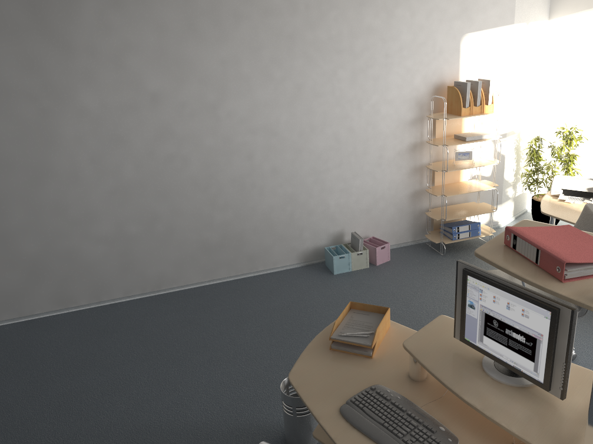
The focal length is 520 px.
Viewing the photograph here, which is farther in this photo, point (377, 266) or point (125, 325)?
point (377, 266)

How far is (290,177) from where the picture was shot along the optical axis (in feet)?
16.3

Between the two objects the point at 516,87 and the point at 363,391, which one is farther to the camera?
the point at 516,87

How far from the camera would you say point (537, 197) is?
558cm

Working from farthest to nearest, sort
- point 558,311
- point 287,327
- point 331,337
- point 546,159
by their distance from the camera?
point 546,159 > point 287,327 > point 331,337 > point 558,311

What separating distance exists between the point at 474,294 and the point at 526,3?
4257 millimetres

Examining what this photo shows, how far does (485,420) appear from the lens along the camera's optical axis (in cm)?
210

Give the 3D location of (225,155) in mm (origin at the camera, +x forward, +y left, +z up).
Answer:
(4731, 640, 602)

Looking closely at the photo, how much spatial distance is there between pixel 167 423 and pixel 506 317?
7.38 feet

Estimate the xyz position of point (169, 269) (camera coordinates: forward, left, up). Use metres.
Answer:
(4.92, 1.19, -0.45)

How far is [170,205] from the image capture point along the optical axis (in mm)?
4733

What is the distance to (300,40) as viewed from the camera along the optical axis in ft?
15.1

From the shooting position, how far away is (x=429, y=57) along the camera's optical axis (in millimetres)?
4992

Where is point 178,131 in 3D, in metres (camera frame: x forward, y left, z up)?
(4.54, 1.03, 0.79)

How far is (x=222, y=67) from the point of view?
4.48m

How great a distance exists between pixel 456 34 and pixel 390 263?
7.54 ft

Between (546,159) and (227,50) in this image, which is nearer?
(227,50)

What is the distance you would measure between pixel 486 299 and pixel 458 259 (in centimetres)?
322

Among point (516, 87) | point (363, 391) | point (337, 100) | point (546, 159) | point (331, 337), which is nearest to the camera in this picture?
point (363, 391)

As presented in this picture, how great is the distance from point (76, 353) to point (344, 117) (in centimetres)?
309

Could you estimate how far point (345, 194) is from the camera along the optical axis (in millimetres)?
5204

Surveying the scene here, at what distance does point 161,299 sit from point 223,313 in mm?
716

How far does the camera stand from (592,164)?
5741mm
